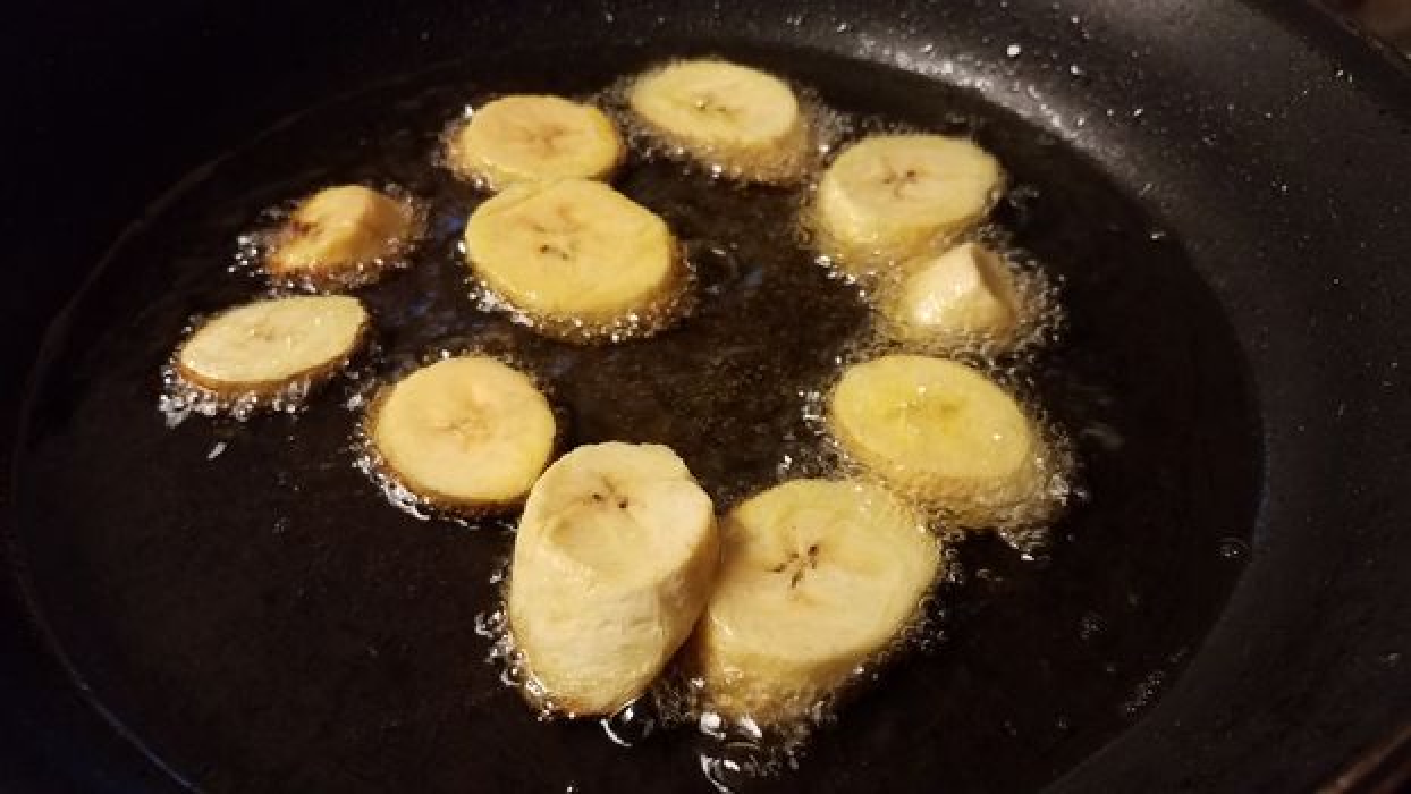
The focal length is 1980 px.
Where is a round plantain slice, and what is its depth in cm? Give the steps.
Position in the image: (808, 595)
Endpoints: (711, 706), (897, 500)
Apparent span = sqrt((897 - 711)^2 + (706 - 500)^2) = 278 px
Actual span ≈ 4.2 cm
Depth = focal length * actual span / apparent span = 1980 * 4.2 / 278 = 29.9 cm
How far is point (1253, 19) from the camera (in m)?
0.378
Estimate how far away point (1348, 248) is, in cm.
35.4
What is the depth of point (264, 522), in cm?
32.7
